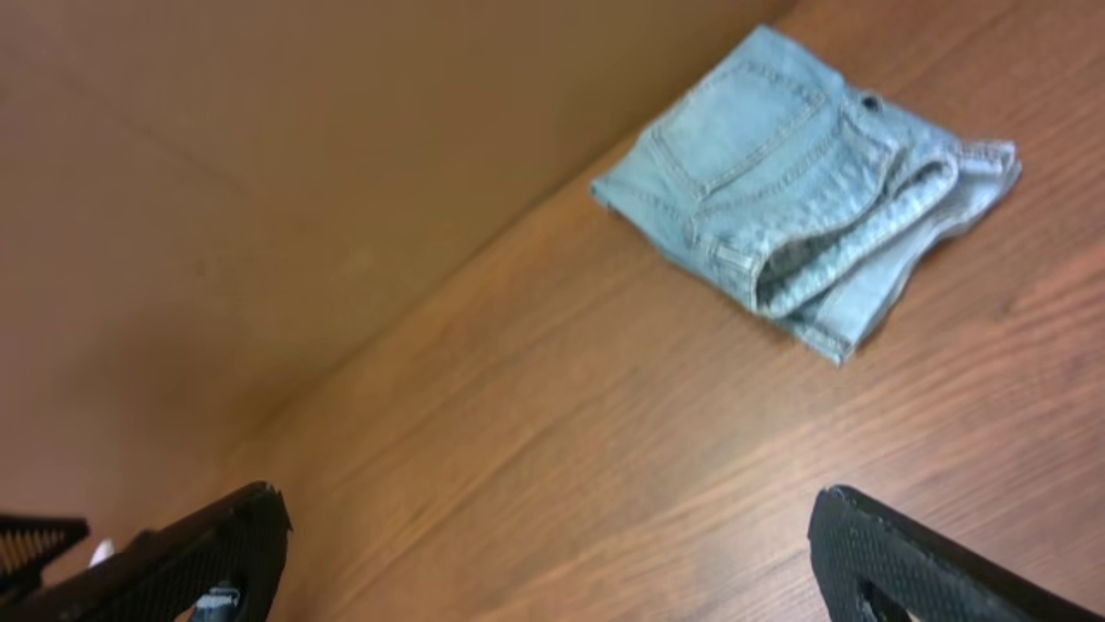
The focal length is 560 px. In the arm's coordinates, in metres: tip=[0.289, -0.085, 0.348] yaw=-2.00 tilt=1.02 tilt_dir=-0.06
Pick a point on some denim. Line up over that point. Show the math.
Denim: at (788, 184)
Going straight down, the gripper lands at: (820, 586)
Offset right in the picture ≈ 0.039 m, ignoring height (the point only appears left of the landing spot because of the viewpoint)
Offset up in the picture ≈ 0.294 m
Picture right, in the arm's axes = (cos(yaw), sin(yaw)) = (cos(-2.00), sin(-2.00)) = (-0.416, -0.909)
Picture up, in the arm's axes = (-sin(yaw), cos(yaw)) = (0.909, -0.416)
Move = offset right * picture right + offset up * picture up = 0.039 * (-0.416, -0.909) + 0.294 * (0.909, -0.416) = (0.251, -0.158) m
Goal = tip + move = (0.289, -0.085) + (0.251, -0.158) = (0.540, -0.243) m
Distance to move = sqrt(0.251^2 + (-0.158)^2) = 0.297 m
Lined up to begin with (within 0.02 m)? 0.297 >= 0.02, so no
